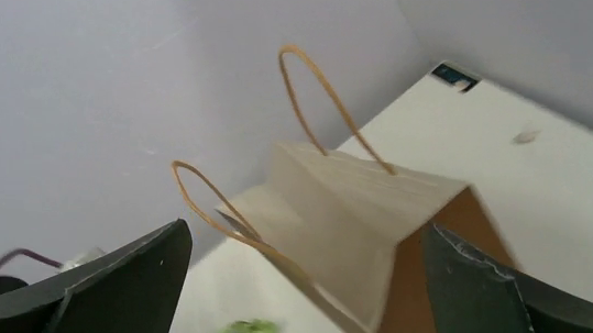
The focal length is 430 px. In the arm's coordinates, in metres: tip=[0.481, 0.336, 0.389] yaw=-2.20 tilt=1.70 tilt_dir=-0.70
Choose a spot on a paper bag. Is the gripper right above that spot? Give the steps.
Paper bag: pixel (335, 218)
Spot straight below the gripper: below the picture
Offset right in the picture ≈ -0.036 m
Offset up in the picture ≈ 0.096 m
Picture right, in the arm's axes = (cos(yaw), sin(yaw)) = (cos(-2.20), sin(-2.20)) = (-0.589, -0.808)
Picture up, in the arm's axes = (-sin(yaw), cos(yaw)) = (0.808, -0.589)
Move = offset right × picture right + offset up × picture up = -0.036 × (-0.589, -0.808) + 0.096 × (0.808, -0.589) = (0.099, -0.027) m
Goal = tip + move = (0.481, 0.336) + (0.099, -0.027) = (0.580, 0.309) m
Distance to move = √(0.099² + (-0.027)²) = 0.103 m
Lined up (within 0.02 m)? 0.103 ≥ 0.02, so no
